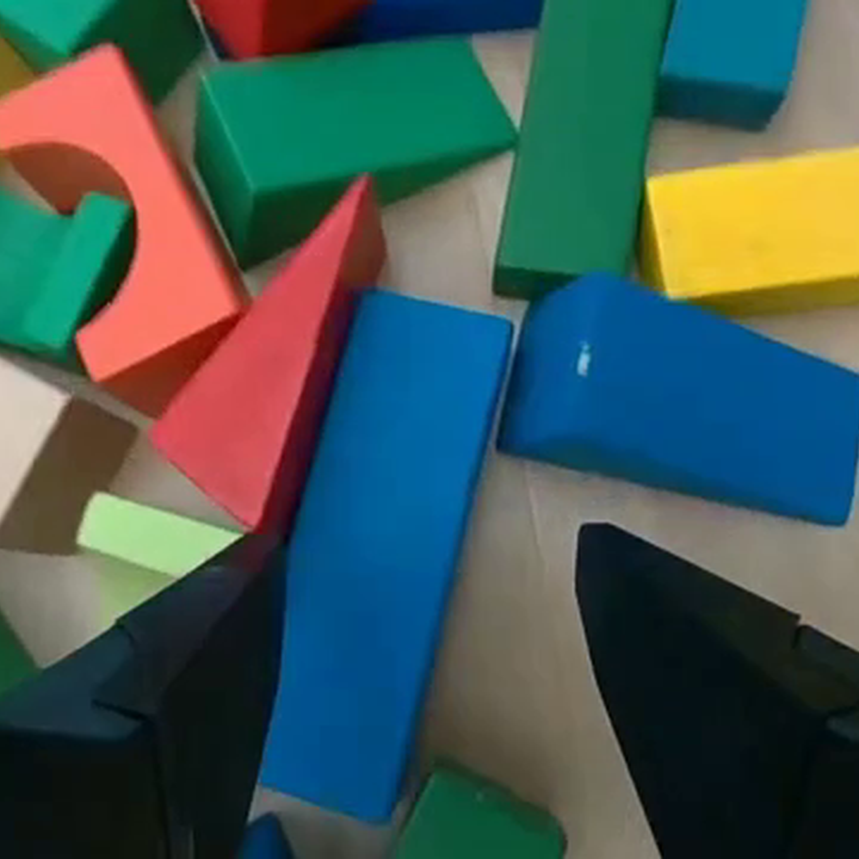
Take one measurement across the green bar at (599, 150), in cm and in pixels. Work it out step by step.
Physical size ~ 2.3 cm
Opposite edges: (521, 137), (646, 158)
Size in pixels = sqrt((646 - 521)**2 + (158 - 137)**2) = 127 px
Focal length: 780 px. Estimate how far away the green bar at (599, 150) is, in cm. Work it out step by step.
Depth = focal length * physical size / size in pixels = 780 * 2.3 / 127 = 14.1 cm
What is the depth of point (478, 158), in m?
0.161
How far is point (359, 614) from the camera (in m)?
0.134
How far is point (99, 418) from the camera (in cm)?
14.2
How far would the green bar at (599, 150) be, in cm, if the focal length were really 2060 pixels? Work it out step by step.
Depth = focal length * physical size / size in pixels = 2060 * 2.3 / 127 = 37.3 cm
